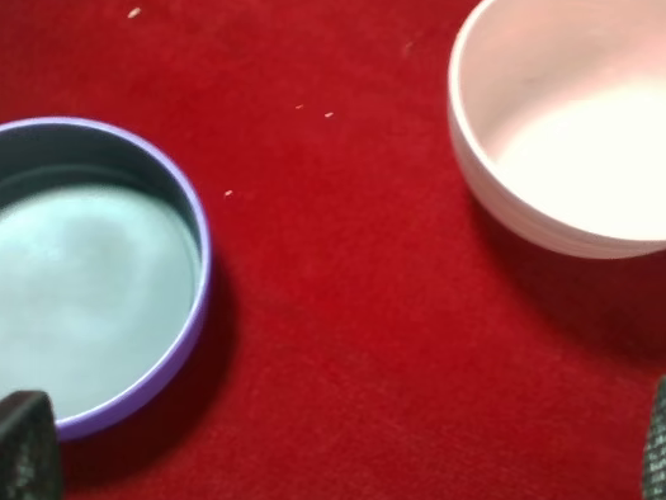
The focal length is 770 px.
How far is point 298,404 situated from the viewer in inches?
13.78

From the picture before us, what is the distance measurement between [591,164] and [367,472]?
0.651 ft

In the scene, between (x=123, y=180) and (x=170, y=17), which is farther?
(x=170, y=17)

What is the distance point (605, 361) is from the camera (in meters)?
0.371

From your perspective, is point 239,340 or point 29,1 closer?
point 239,340

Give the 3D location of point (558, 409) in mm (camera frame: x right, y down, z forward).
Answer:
(104, 73, 359)

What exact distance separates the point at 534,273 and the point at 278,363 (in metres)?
0.135

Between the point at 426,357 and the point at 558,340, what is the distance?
0.213 feet

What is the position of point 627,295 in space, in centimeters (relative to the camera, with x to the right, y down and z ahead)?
(14.5, 2.2, 38.5)

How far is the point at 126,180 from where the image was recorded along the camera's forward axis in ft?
1.248

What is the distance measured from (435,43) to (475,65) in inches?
3.04

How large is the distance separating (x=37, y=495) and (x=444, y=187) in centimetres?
32.1

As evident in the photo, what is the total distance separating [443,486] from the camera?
1.119 ft

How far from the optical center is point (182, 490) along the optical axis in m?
0.332

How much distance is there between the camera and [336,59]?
430 millimetres

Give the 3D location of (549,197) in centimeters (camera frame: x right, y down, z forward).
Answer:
(11.1, -2.7, 39.9)

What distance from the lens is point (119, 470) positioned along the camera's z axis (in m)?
0.333

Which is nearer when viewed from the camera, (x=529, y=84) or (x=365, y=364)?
(x=365, y=364)

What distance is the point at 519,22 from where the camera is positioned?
379 millimetres

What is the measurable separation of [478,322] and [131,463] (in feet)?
0.562

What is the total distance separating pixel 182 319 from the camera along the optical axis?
1.164 feet
